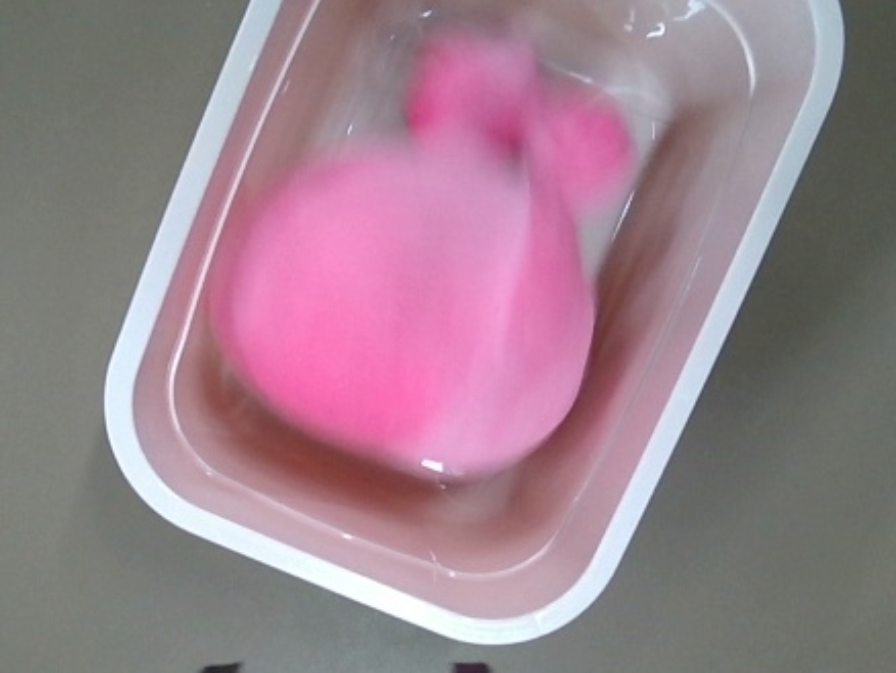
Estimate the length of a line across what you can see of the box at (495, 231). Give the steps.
True size: about 23.4 cm
Edges: (204, 112), (728, 328)
Apparent size = sqrt((728 - 204)^2 + (328 - 112)^2) = 567 px
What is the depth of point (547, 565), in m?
0.371
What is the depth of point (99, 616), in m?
0.494
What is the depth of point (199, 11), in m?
0.452
